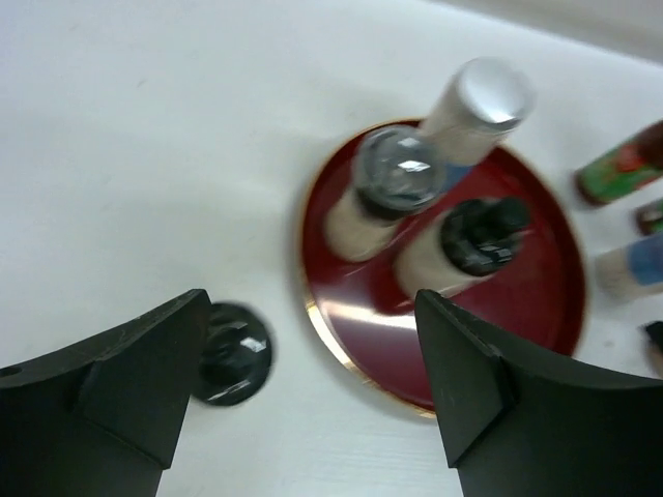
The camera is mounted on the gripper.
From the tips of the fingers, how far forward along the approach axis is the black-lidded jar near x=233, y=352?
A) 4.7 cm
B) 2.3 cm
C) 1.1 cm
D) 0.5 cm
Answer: B
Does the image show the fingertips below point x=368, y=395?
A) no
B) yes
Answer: A
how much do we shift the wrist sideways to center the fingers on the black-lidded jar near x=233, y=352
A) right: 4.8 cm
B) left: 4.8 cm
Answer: B
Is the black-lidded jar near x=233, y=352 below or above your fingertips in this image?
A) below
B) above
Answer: A
